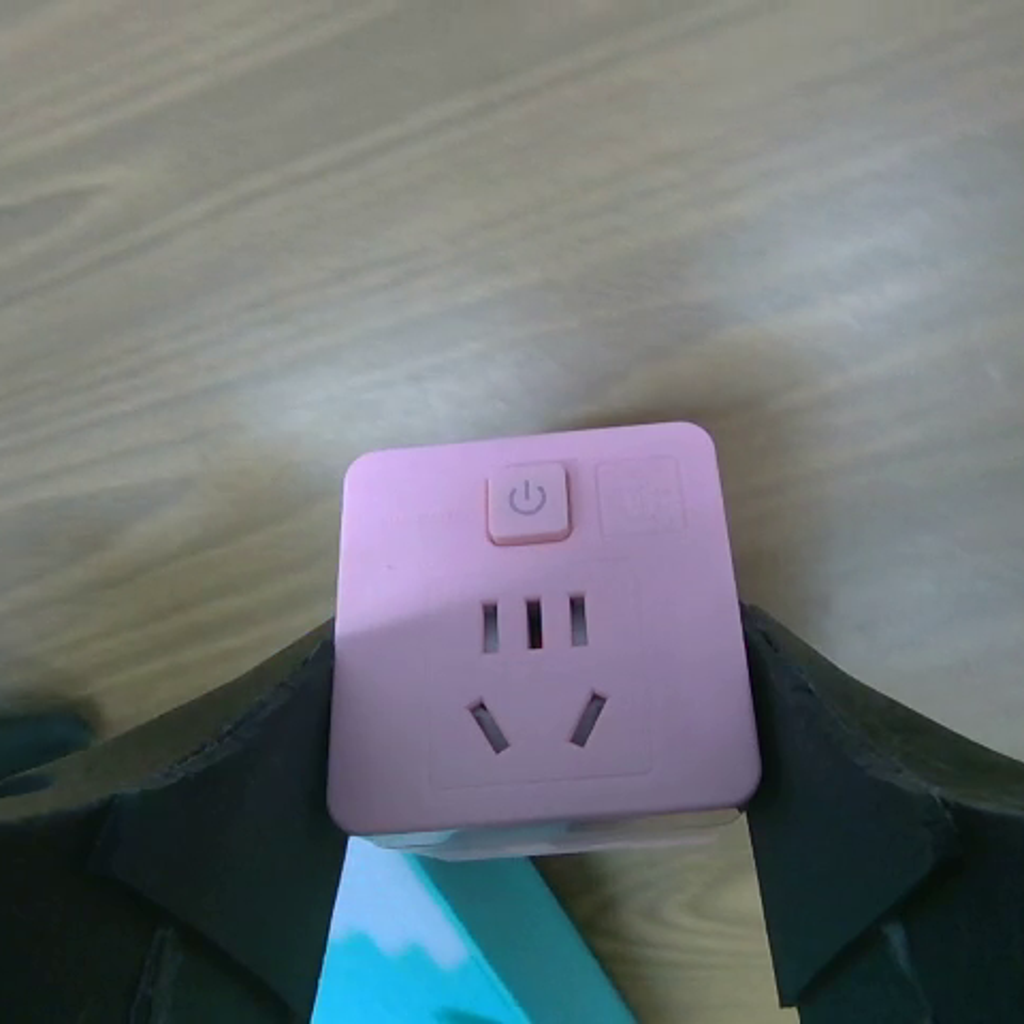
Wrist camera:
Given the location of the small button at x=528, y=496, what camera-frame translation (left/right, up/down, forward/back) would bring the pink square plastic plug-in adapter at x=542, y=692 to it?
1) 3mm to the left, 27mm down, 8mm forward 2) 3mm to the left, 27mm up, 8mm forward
2) 3mm to the left, 27mm up, 8mm forward
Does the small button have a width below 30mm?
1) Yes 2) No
1) Yes
